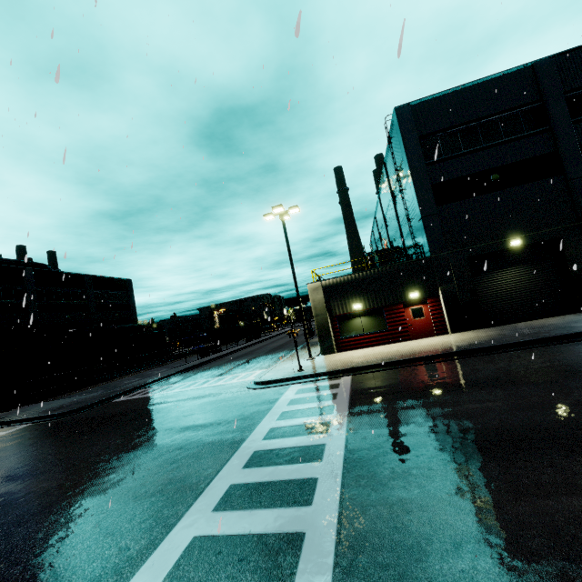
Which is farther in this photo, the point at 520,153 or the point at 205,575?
the point at 520,153

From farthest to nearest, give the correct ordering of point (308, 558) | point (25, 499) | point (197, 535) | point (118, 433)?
1. point (118, 433)
2. point (25, 499)
3. point (197, 535)
4. point (308, 558)

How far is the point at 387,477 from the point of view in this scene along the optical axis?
523cm

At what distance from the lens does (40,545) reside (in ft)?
17.4

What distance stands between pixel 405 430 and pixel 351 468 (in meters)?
1.92

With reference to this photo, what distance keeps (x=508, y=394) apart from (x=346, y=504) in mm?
5844

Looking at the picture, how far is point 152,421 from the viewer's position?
1234 centimetres

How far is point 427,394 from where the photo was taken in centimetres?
902

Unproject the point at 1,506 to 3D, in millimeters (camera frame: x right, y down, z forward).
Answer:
(-7169, 5324, 7203)

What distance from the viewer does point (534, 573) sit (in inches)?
121

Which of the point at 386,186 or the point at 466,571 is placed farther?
the point at 386,186

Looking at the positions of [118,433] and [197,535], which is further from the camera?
[118,433]

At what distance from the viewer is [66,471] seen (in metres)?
8.62

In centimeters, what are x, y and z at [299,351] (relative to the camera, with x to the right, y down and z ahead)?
(72, 502, 2416)

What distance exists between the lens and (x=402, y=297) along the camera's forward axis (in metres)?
18.6

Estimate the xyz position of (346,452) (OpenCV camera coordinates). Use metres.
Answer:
(1.22, 3.57, 6.44)

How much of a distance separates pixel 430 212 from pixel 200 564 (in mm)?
19405

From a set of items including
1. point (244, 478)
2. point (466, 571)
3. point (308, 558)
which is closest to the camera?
point (466, 571)

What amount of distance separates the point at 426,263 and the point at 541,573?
17.1 metres

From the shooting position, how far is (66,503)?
21.9 ft

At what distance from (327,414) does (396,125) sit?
19.2m

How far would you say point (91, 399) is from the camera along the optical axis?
67.2ft

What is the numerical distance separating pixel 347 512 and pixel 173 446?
6.45m
